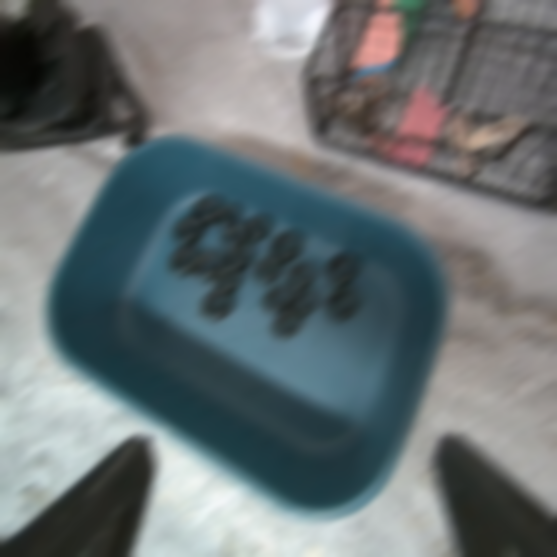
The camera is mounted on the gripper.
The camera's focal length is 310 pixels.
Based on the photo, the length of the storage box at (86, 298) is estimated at 10 inches.
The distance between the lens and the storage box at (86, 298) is 9 inches.
